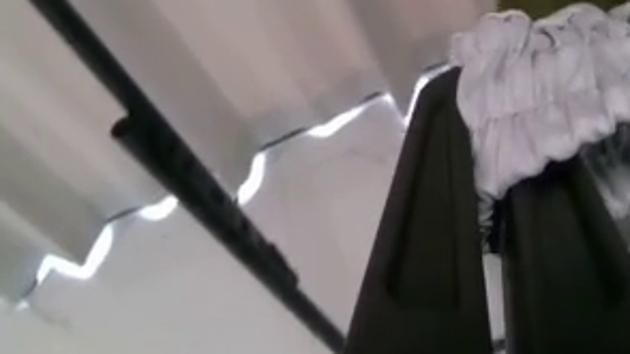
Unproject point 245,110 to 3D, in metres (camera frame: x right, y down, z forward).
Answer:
(-0.141, -0.144, 1.508)

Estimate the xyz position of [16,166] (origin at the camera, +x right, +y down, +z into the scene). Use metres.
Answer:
(-0.579, -0.027, 1.469)

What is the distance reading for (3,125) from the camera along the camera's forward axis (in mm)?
1412

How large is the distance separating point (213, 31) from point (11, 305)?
2.575ft

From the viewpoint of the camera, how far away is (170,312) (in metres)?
1.46

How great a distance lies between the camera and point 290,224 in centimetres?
146.6

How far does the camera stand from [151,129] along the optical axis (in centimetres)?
60.8

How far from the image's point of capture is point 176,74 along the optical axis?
139.1cm

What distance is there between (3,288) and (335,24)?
91.7 cm

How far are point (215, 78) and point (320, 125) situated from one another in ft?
0.86

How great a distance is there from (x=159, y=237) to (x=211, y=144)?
256 mm

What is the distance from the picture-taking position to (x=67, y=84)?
135.4 cm

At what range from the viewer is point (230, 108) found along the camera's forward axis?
58.74 inches

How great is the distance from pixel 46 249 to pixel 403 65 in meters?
0.86

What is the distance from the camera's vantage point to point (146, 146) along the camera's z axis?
609mm

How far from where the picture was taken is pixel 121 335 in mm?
1479

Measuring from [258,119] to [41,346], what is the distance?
638mm

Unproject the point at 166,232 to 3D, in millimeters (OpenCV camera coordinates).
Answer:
(-316, 116, 1603)
